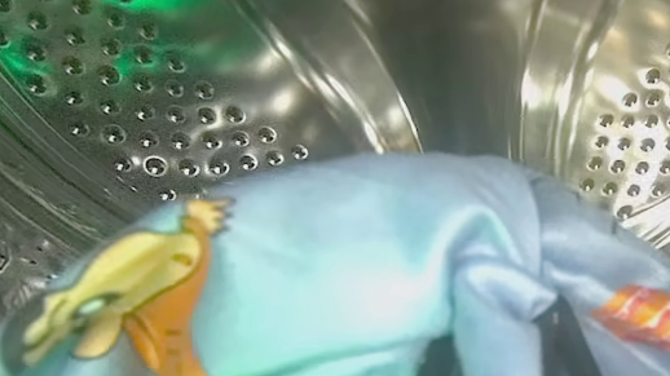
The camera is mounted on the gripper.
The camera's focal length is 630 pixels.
Depth to the spot at pixel x=466, y=132, please. Reply in plain English.
From where the picture was taken, the spot at pixel x=466, y=132 is about 32.4 cm away.

80 cm — is the spot at pixel x=655, y=186 closer than that to the camera? (yes/no)
yes

distance from camera to the spot at pixel x=389, y=131? Reply in plain English.
The spot at pixel x=389, y=131 lies at roughly 32.9 cm from the camera.

What's the range from the camera to the spot at pixel x=540, y=140? Reply in plain English.
The picture puts the spot at pixel x=540, y=140 at a depth of 33.0 cm.

Distance between the spot at pixel x=389, y=131 and the spot at pixel x=540, y=140 please
Reply in plain English.
The 3D distance between the spot at pixel x=389, y=131 and the spot at pixel x=540, y=140 comes to 7.9 cm.

